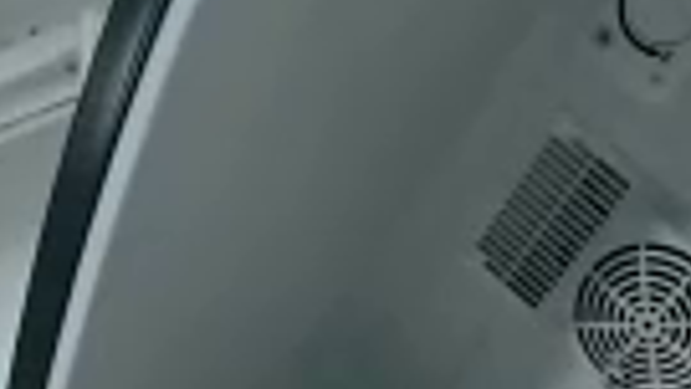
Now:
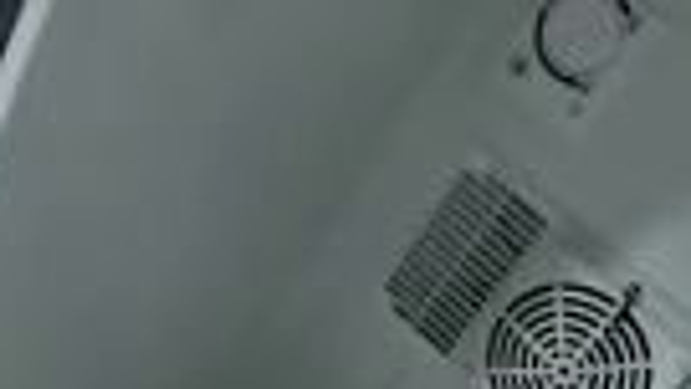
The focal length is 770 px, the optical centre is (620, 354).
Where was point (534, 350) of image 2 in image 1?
[620, 305]
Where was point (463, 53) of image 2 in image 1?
[549, 25]
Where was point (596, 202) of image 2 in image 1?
[676, 165]
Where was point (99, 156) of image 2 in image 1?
[230, 144]
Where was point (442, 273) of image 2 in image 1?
[531, 232]
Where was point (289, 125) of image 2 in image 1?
[392, 102]
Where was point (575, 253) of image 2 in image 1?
[658, 214]
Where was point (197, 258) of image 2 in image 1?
[309, 226]
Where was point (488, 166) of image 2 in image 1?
[574, 132]
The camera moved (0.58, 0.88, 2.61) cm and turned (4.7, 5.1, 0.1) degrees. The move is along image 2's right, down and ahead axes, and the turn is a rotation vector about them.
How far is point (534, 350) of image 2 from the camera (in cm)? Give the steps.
In image 1: (620, 305)
Lens distortion: small
With the camera's turn undone = (620, 305) rotated by (-4.7, -5.1, -0.1) degrees = (551, 368)
Disparity in y = 368 − 350 = 18 px
Pixels from centre = 368 − 354 = 14 px
Depth = (focal length × move down − pixels from centre × move ahead) / disparity = (770 × 0.88 − 14 × 2.61) / 18 = (677.6 − 36.54) / 18 = 641.06 / 18 = 35.6 cm
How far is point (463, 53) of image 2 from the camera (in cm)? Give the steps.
In image 1: (549, 25)
Lens distortion: too large to triangulate
Estimated depth ≈ 33.9 cm
